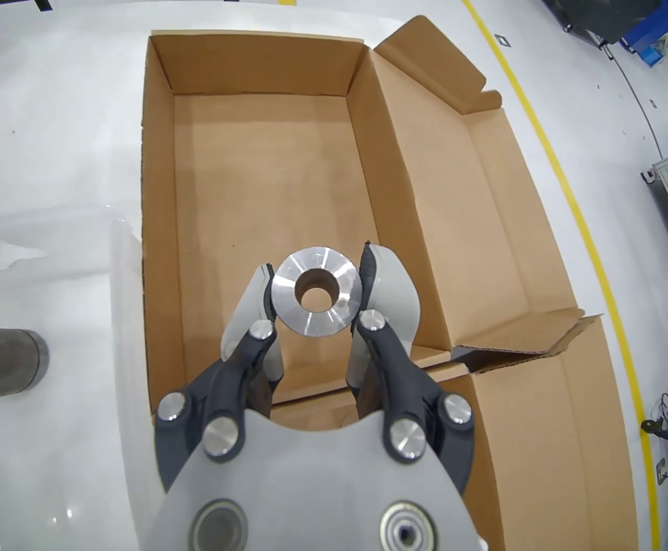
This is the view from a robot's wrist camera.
pixel (231, 90) distance from lens	276 mm.
pixel (390, 14) to pixel (85, 232) depth separation	1229 mm.
measured distance pixel (85, 232) to pixel (506, 412)	345 mm.
camera range to pixel (506, 412)	199 mm.
